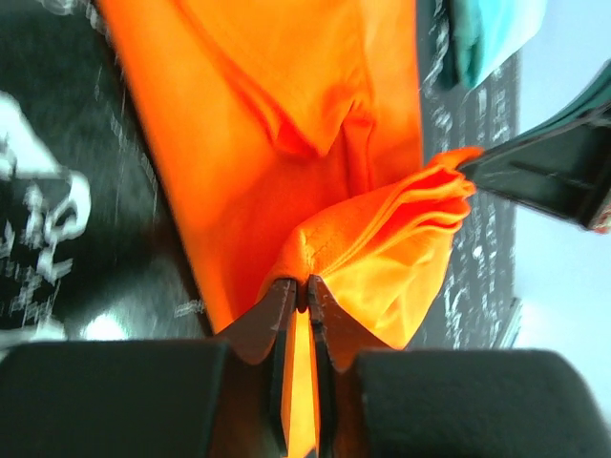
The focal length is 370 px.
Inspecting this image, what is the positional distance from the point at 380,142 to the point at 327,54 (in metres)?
0.067

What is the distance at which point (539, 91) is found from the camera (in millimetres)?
532

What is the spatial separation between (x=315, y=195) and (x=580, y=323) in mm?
748

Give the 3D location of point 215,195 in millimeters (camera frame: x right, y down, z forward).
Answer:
(-39, -16, 159)

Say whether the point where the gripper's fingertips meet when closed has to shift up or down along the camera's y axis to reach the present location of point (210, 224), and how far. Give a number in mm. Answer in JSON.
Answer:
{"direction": "up", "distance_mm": 23}

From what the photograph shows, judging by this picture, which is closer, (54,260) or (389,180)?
(54,260)

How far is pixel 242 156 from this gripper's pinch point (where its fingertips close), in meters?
0.062

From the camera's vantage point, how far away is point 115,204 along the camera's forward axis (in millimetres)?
137

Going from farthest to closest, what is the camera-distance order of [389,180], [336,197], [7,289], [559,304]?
[559,304], [389,180], [336,197], [7,289]

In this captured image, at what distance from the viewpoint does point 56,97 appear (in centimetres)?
11.9

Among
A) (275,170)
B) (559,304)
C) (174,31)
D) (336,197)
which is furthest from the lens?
(559,304)

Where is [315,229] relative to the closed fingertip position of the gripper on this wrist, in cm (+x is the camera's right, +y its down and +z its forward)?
(0.6, -2.1, 1.2)

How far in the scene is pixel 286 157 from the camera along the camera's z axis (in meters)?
0.186

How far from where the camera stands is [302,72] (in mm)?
182

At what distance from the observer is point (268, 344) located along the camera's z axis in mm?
76

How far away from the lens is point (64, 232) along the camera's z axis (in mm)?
126

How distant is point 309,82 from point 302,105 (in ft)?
0.045

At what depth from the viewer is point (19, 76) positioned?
0.111 meters

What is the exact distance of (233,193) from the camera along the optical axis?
0.165 m

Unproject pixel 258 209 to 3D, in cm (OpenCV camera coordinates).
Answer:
(-2.3, -1.1, 17.6)

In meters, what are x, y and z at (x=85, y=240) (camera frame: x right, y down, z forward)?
(-0.079, 0.003, 0.132)

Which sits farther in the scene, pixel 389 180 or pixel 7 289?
pixel 389 180

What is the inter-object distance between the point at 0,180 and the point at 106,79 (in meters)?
0.047

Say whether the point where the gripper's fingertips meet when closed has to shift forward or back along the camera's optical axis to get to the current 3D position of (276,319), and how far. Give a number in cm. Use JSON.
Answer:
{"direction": "back", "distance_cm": 5.6}

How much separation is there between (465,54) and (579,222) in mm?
189

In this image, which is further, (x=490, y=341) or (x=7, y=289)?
(x=490, y=341)

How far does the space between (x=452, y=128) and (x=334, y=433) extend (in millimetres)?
356
